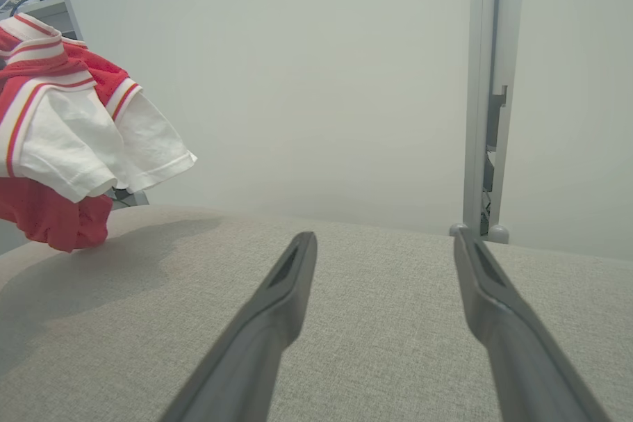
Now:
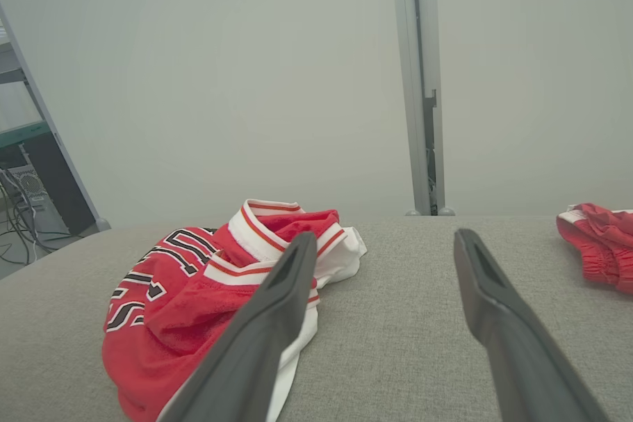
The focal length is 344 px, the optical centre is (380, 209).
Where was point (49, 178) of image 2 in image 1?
hidden
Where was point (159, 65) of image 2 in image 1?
[204, 36]
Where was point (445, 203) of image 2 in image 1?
[498, 220]
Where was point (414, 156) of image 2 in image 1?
[469, 161]
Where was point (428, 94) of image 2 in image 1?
[497, 90]
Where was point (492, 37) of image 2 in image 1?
[587, 27]
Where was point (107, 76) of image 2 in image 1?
[152, 44]
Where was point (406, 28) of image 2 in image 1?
[479, 9]
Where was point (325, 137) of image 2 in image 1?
[370, 129]
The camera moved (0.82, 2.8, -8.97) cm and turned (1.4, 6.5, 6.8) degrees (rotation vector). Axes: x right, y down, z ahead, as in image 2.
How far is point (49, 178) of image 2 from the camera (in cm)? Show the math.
Same point in image 1: hidden, so can't triangulate
Estimated depth ≈ 150.4 cm
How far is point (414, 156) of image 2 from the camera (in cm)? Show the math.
Same point in image 1: (469, 161)
Lens distortion: small
Corrected for the turn = (469, 161) rotated by (-1.4, -6.5, -6.8) degrees = (423, 163)
Shift in x = 423 − 414 = 9 px, too small to triangulate
Estimated depth ≈ 74.5 cm
